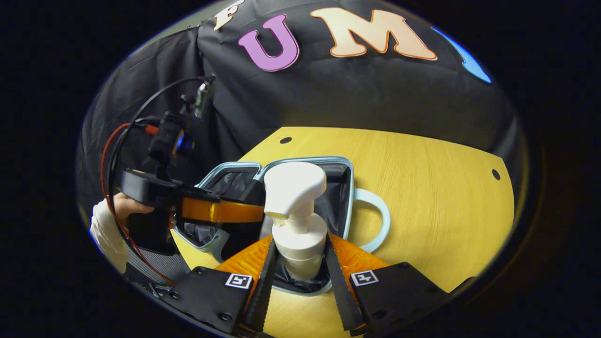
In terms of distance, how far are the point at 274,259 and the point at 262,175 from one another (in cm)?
29.8

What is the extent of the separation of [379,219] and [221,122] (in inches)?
41.37

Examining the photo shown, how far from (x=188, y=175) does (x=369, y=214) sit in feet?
3.46

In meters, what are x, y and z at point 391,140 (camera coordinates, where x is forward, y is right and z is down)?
(0.450, 0.326, -0.134)

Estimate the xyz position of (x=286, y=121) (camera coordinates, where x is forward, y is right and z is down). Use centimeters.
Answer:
(69.5, -6.6, -28.9)

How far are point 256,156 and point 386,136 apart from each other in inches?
20.99

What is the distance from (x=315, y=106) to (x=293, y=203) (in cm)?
59.3

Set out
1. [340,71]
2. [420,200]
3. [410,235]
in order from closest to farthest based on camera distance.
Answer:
1. [410,235]
2. [420,200]
3. [340,71]

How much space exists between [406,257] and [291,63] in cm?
74.7

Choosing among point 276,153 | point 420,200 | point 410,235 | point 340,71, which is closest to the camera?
point 410,235

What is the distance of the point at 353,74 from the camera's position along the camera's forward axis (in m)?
0.38

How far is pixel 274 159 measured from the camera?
55.4cm

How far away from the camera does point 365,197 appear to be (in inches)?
10.56

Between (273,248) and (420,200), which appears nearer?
(273,248)

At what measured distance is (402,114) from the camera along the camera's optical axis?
0.40m

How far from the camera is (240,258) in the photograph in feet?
0.29

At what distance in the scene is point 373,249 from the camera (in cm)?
19.1

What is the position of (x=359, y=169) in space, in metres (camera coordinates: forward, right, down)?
(0.396, 0.167, -0.014)

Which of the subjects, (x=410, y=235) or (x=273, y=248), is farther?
(x=410, y=235)

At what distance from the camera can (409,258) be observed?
0.17 m

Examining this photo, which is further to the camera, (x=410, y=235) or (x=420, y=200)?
(x=420, y=200)

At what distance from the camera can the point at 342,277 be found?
0.216ft

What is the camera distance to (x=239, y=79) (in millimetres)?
591
